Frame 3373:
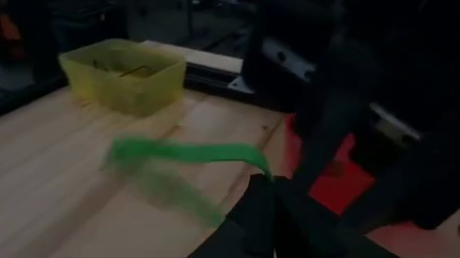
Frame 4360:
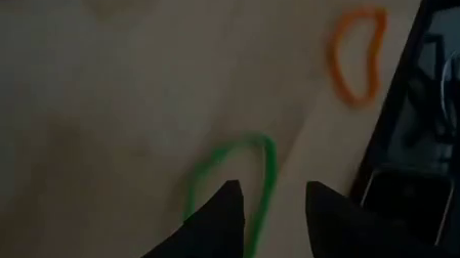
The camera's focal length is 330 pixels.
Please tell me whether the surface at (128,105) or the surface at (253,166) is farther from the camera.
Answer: The surface at (253,166)
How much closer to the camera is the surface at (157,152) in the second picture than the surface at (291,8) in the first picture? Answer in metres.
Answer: 0.04 m
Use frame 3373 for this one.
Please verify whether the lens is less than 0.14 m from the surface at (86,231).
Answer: No
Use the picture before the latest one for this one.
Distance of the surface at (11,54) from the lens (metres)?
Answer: 2.68 m
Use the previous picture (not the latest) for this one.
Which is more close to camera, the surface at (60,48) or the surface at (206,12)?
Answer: The surface at (60,48)
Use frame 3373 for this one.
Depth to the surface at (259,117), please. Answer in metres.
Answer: 0.54 m
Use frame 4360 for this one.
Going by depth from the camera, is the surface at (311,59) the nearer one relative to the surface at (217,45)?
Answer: No
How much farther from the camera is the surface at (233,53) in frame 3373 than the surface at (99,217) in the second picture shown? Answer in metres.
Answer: 2.71 m
